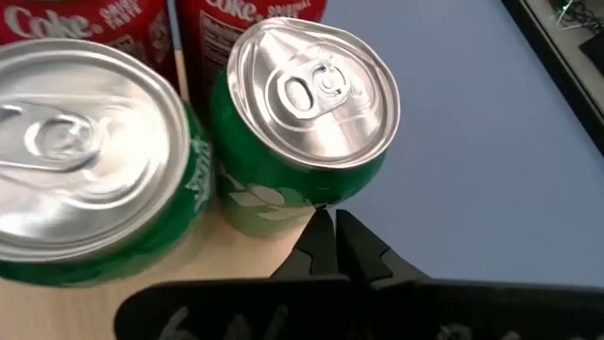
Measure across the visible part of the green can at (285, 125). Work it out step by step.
Actual size ~ 6.3 cm
Endpoints: (212, 132), (399, 115)
Size in pixels = sqrt((399 - 212)**2 + (132 - 115)**2) = 188 px
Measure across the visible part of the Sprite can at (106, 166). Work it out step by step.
Actual size ~ 6.0 cm
Endpoints: (106, 46), (106, 280)
Size in pixels = 280 - 46 = 234 px
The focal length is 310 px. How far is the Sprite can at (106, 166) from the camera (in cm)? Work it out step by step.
Depth = focal length * actual size / size in pixels = 310 * 6.0 / 234 = 7.9 cm
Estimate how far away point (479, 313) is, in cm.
3.7
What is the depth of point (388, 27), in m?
0.370
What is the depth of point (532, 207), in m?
0.352
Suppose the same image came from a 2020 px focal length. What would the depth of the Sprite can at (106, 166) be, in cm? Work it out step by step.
Depth = focal length * actual size / size in pixels = 2020 * 6.0 / 234 = 51.8 cm
